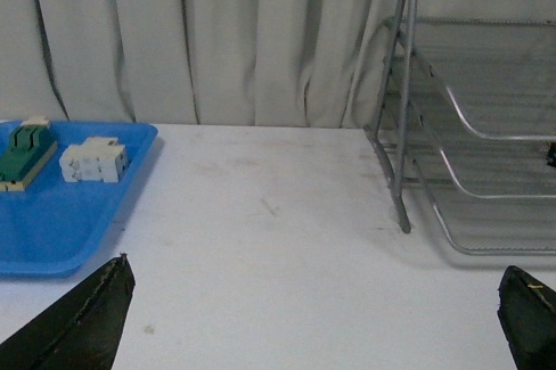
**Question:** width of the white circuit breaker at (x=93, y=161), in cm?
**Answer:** Something like 8.8 cm.

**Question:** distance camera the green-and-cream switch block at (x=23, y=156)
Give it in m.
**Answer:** 0.622 m, roughly.

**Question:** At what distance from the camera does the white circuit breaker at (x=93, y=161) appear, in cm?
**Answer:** Close to 60.8 cm.

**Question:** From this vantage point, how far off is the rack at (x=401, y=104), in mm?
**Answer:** I'd say 541 mm.

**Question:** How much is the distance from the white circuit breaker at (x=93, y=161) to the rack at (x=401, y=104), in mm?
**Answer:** Best guess: 404 mm.

